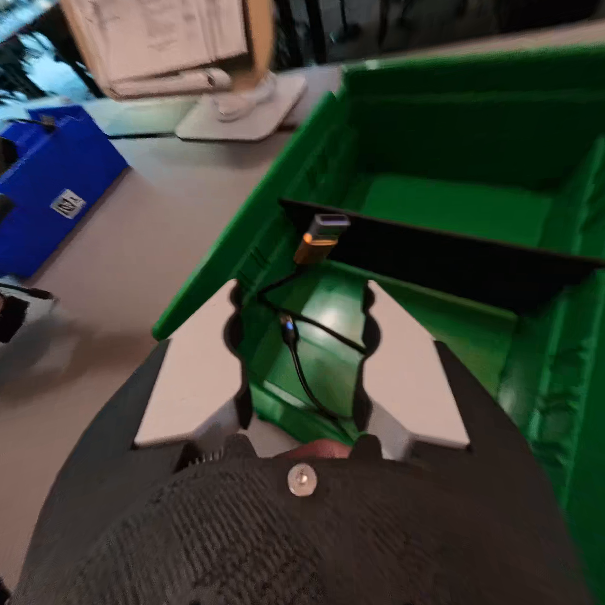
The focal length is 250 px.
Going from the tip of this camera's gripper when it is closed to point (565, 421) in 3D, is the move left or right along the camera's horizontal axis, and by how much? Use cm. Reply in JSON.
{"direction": "right", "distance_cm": 11.4}

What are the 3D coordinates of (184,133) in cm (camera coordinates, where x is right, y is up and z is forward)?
(-22.0, 31.6, 47.5)

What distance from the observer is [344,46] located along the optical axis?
192.6 centimetres

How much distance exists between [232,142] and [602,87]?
0.427m

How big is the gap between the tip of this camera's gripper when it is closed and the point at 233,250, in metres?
0.064

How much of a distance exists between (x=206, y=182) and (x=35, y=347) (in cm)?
32.6

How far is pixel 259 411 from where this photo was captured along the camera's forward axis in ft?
0.551

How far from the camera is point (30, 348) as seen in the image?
340 millimetres

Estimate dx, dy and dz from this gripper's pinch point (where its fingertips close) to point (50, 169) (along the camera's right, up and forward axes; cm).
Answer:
(-39.0, 19.2, 23.9)

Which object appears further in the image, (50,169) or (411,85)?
(50,169)

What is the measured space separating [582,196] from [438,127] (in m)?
0.123

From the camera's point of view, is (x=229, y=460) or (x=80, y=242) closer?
(x=229, y=460)

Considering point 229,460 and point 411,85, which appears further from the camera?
point 411,85

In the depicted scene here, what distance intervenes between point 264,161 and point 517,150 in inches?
11.74

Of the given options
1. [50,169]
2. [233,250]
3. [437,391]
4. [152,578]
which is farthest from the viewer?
[50,169]

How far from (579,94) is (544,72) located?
28mm

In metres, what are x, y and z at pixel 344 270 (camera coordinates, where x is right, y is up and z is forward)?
(0.042, 0.032, 0.253)

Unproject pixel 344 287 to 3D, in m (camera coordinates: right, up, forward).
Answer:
(0.041, 0.015, 0.246)

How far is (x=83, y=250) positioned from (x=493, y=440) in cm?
53.9

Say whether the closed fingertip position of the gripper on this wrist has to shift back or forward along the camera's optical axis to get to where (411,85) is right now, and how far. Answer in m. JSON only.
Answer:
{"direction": "forward", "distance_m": 0.063}

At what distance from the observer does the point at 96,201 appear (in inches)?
18.29

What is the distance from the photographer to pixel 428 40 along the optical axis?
1651 mm

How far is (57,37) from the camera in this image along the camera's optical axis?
2.364 meters

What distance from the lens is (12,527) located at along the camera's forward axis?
237 mm

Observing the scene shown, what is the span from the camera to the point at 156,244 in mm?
361

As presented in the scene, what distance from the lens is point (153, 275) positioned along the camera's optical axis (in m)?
0.334

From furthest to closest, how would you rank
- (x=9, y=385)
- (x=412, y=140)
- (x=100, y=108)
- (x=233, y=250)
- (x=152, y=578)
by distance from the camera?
(x=100, y=108), (x=9, y=385), (x=412, y=140), (x=233, y=250), (x=152, y=578)
